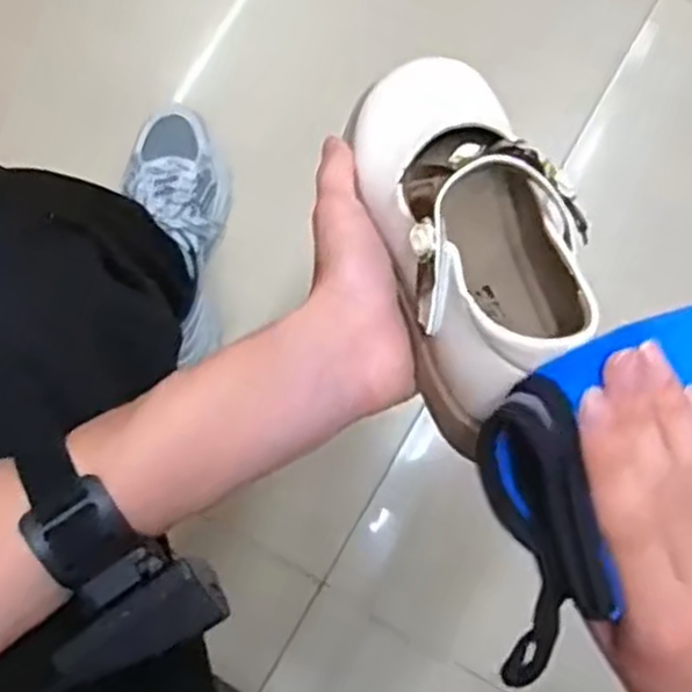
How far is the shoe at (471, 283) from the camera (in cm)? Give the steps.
Edges: (364, 92), (474, 457)
Actual span parallel to the image plane ≈ 17.6 cm
Span in pixels = √((474 - 364)² + (457 - 92)²) = 381 px
Focal length ≈ 850 px
Distance = focal length × actual span / span in pixels = 850 × 17.6 / 381 = 39.3 cm
